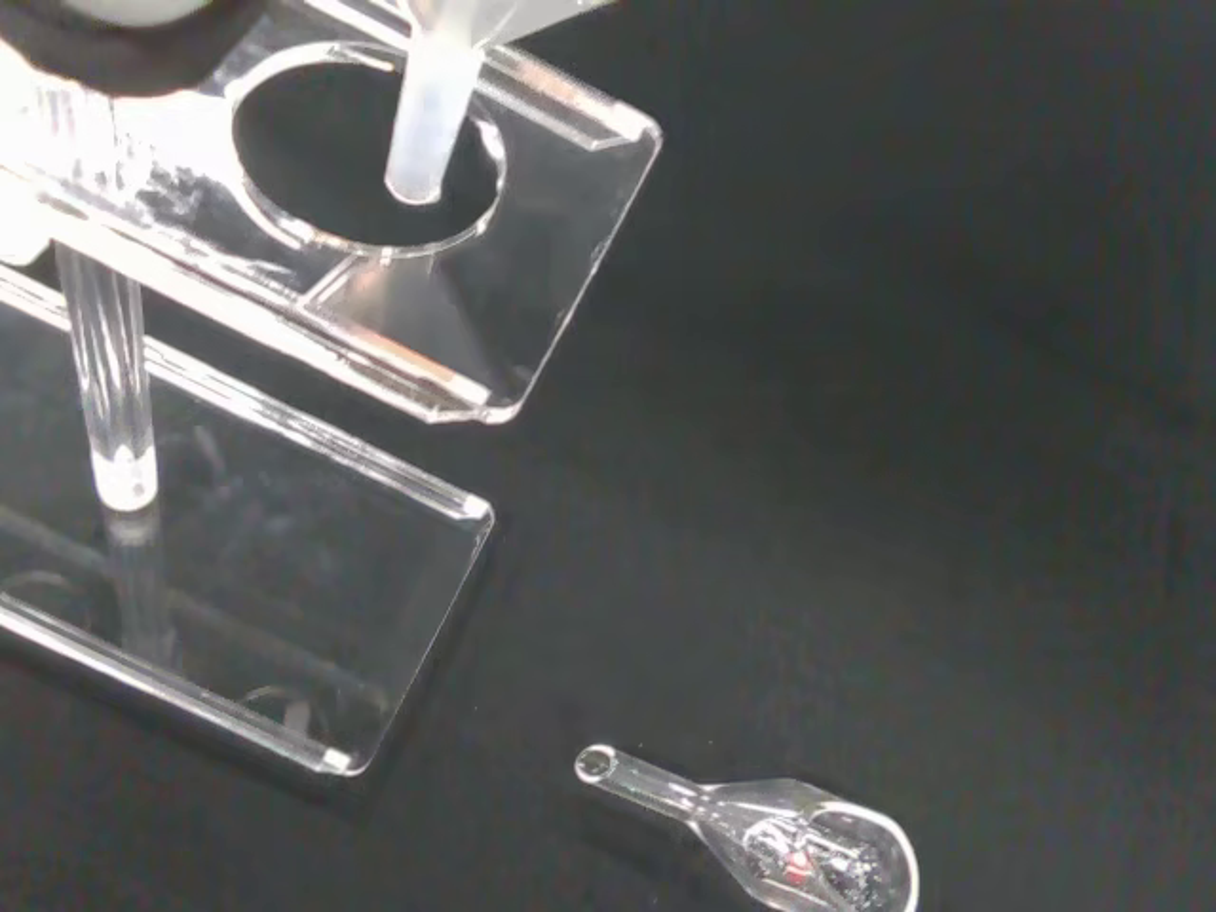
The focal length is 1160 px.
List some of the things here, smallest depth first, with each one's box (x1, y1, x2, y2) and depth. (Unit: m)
- clear glass flask: [576, 745, 920, 912]; 0.344 m
- clear acrylic rack: [0, 0, 659, 777]; 0.345 m

